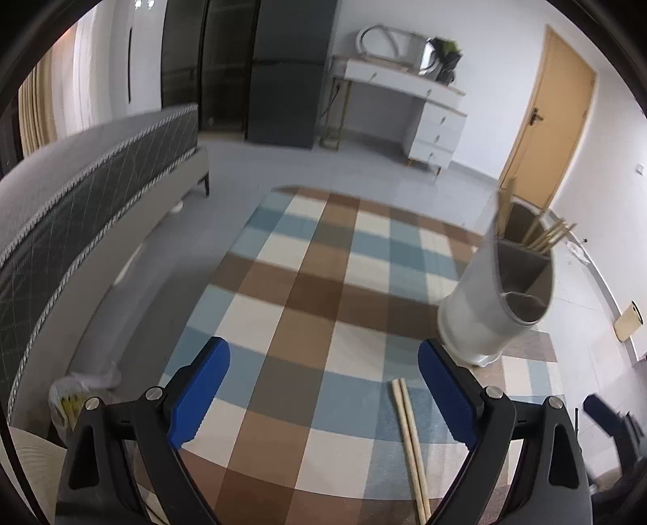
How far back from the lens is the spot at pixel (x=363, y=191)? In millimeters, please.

1279 mm

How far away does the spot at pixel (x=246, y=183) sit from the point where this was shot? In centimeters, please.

117.0 cm

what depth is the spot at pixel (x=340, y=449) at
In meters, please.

0.190 m

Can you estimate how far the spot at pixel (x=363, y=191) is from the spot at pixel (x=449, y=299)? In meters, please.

1.108 m

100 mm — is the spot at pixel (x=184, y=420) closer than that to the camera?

yes

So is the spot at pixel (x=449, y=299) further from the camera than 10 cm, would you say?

yes

